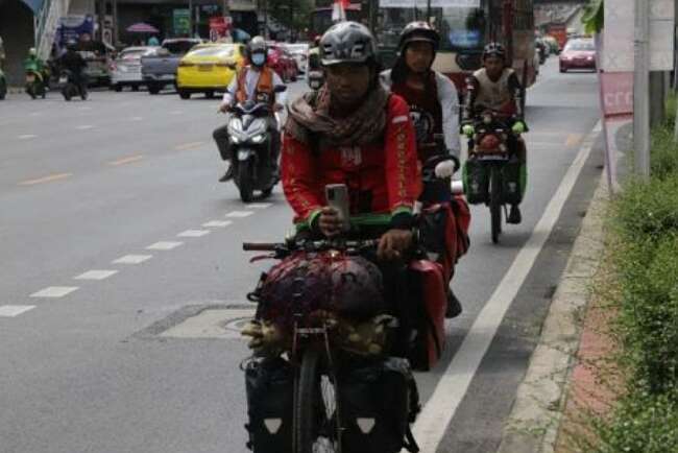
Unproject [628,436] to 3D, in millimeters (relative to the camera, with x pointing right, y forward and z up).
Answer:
(903, 4602, -656)

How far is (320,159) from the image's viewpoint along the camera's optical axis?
6.07 m

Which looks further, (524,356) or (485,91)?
(485,91)

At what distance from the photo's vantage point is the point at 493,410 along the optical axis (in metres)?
7.29

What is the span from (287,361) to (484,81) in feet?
28.4

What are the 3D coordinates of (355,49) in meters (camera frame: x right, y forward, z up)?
(0.06, 5.77, 0.69)

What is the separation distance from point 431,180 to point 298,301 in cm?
338

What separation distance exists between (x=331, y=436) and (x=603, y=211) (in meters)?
8.40

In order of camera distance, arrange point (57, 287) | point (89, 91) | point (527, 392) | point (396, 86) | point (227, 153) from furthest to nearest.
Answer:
point (89, 91), point (227, 153), point (57, 287), point (396, 86), point (527, 392)

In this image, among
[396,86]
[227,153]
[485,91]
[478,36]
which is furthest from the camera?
[478,36]

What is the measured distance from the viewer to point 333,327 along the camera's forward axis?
17.3 feet

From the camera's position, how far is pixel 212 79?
4369cm

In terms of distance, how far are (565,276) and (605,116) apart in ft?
12.2

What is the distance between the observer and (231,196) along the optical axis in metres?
17.8

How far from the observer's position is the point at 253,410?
17.6 ft

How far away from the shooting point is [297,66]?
6206 centimetres

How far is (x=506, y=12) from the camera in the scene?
33.2m

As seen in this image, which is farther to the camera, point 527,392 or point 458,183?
point 458,183

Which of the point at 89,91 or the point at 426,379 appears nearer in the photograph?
the point at 426,379

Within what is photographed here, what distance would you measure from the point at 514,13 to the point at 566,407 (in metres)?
28.9

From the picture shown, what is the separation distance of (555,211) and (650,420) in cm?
1122

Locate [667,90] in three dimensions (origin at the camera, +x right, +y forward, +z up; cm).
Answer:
(572, 2573, 238)

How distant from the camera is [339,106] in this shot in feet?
19.7
